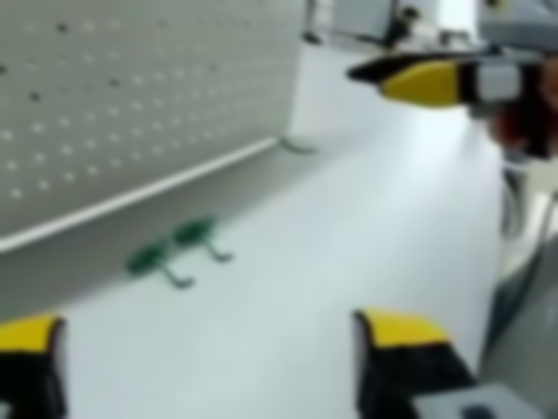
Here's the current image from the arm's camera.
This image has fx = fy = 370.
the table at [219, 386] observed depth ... 0.211 m
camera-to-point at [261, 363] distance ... 0.233 m
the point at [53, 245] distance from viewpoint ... 0.281 m
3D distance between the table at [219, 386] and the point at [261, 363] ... 0.033 m
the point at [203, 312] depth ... 0.262 m
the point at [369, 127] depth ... 0.709 m
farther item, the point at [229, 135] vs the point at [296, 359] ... the point at [229, 135]
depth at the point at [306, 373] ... 0.231 m
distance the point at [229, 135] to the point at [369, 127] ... 0.352 m
